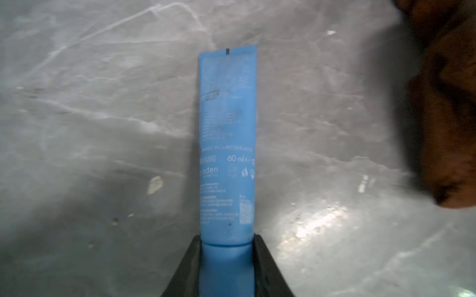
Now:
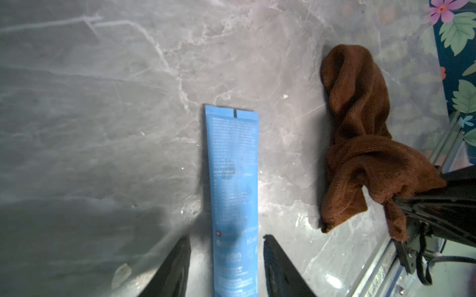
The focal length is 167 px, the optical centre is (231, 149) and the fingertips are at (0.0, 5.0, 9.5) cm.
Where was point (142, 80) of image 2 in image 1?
[182, 39]
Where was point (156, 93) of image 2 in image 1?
[191, 47]
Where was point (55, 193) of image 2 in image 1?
[124, 115]
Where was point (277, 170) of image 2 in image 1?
[321, 114]
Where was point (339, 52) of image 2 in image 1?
out of view
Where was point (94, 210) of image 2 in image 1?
[143, 130]
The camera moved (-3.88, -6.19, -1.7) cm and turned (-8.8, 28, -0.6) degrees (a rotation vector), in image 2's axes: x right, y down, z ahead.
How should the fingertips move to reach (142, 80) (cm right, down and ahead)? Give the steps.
In image 1: (182, 39)
Lens distortion: small
With the camera's turn undone = (182, 39) rotated by (8.8, -28, 0.6) degrees = (49, -58)
Shift in y = -58 - 80 = -138 px
Pixels from centre = -58 - 149 = -207 px
Depth = (focal length * move down - pixels from centre * move ahead) / shift = (167 * (-6.19) - (-207) * (-1.7)) / (-138) = (-1033.73 - 351.9) / (-138) = -1385.63 / (-138) = 10.0 cm
Right of the camera ~ -5.3 cm
Down from the camera ~ -3.9 cm
From the fingertips = (right, down, depth) - fingertips = (-5.3, -3.9, 10.0) - (0.0, 5.0, 9.5) = (-5.3, -8.9, 0.5) cm
Between the fingers? no
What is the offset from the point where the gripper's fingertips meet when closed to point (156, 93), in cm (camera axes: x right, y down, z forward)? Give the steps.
In image 1: (191, 47)
Lens distortion: small
With the camera's turn undone = (191, 47) rotated by (8.8, -28, 0.6) degrees = (69, -37)
Shift in y = -37 - 93 = -130 px
Pixels from centre = -37 - 149 = -186 px
Depth = (focal length * move down - pixels from centre * move ahead) / shift = (167 * (-6.19) - (-186) * (-1.7)) / (-130) = (-1033.73 - 316.2) / (-130) = -1349.93 / (-130) = 10.4 cm
Right of the camera ~ -4.7 cm
Down from the camera ~ -3.2 cm
From the fingertips = (right, down, depth) - fingertips = (-4.7, -3.2, 10.4) - (0.0, 5.0, 9.5) = (-4.7, -8.2, 0.9) cm
Between the fingers? no
